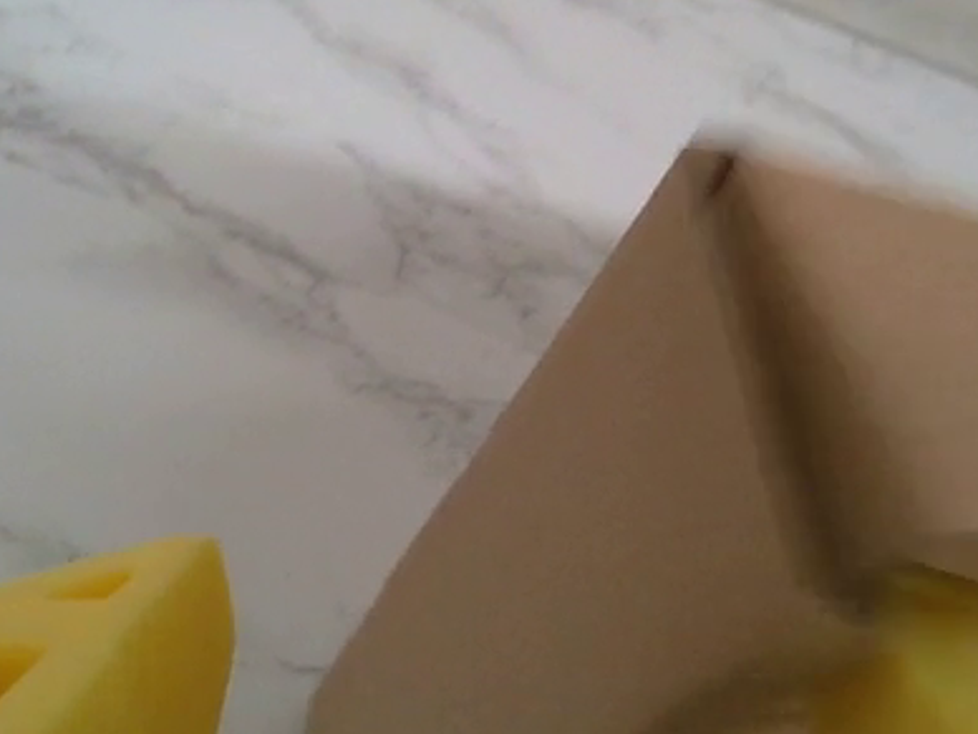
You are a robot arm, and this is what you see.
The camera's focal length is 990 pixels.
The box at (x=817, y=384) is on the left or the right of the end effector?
right
